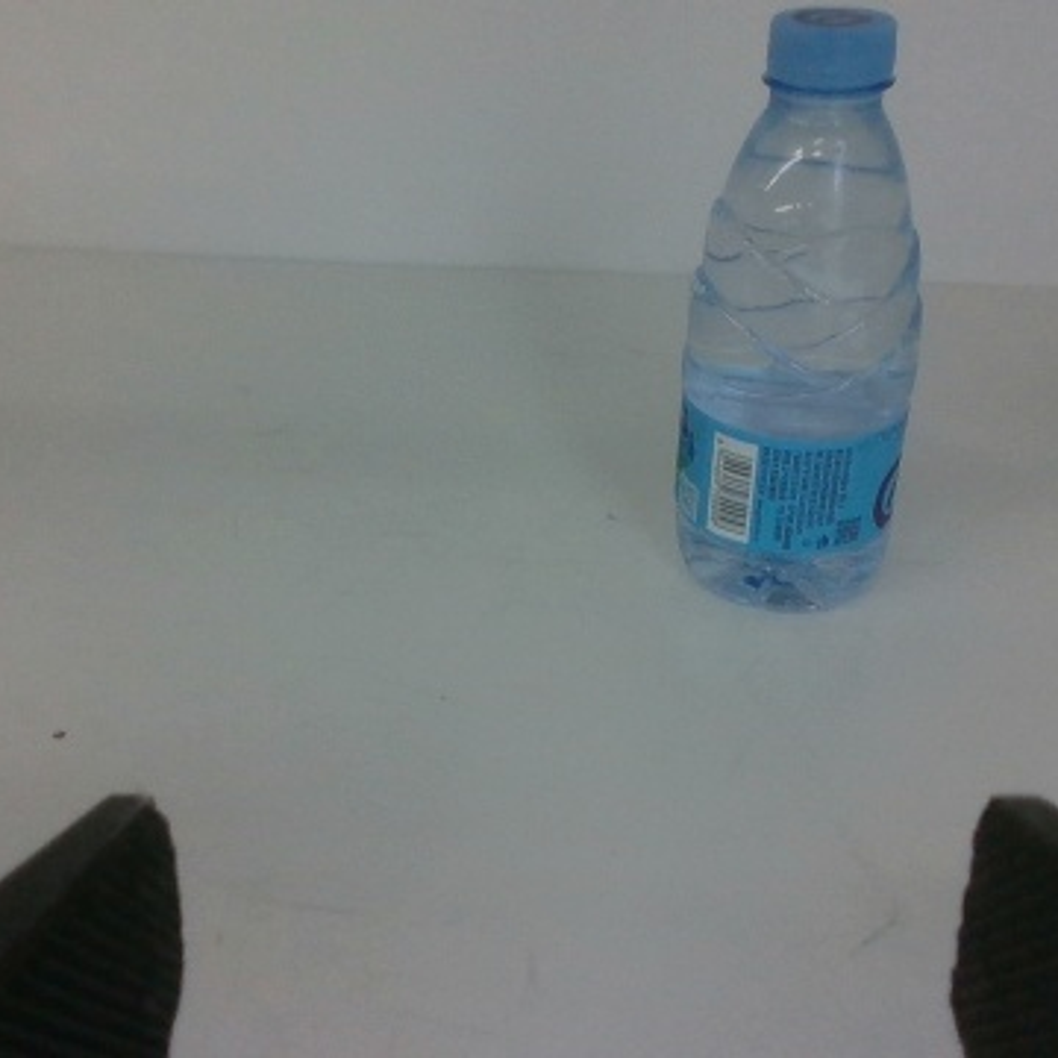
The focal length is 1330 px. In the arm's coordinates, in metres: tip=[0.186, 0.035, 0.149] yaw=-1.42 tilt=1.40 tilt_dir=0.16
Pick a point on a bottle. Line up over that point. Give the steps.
Bottle: pixel (803, 295)
Spot straight below the gripper: below the picture
Gap right in the picture ≈ 0.066 m
Gap up in the picture ≈ 0.231 m
Picture right, in the arm's axes = (cos(yaw), sin(yaw)) = (cos(-1.42), sin(-1.42)) = (0.150, -0.989)
Picture up, in the arm's axes = (-sin(yaw), cos(yaw)) = (0.989, 0.150)
Move = gap right × picture right + gap up × picture up = 0.066 × (0.150, -0.989) + 0.231 × (0.989, 0.150) = (0.238, -0.031) m
Target = tip + move = (0.186, 0.035) + (0.238, -0.031) = (0.424, 0.004) m
Length of the move = √(0.238² + (-0.031)²) = 0.240 m
Already lined up (within 0.02 m)? 0.240 ≥ 0.02, so no
